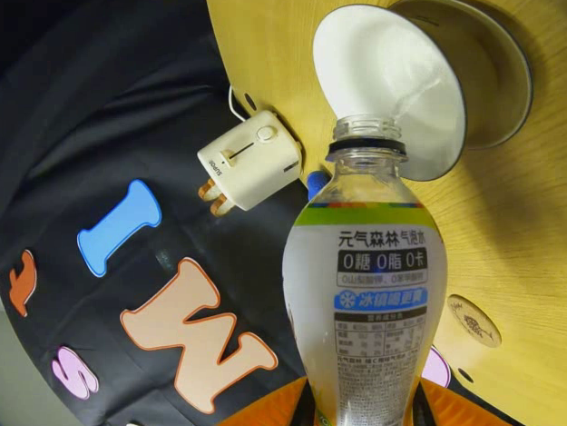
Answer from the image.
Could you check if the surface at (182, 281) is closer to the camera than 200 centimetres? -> Yes.
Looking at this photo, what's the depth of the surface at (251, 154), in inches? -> 19 inches.
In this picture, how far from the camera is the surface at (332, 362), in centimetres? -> 8 centimetres.
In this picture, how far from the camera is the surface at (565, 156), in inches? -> 3 inches.
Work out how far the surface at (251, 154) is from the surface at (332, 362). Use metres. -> 0.43 metres.
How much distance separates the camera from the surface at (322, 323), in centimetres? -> 8 centimetres.
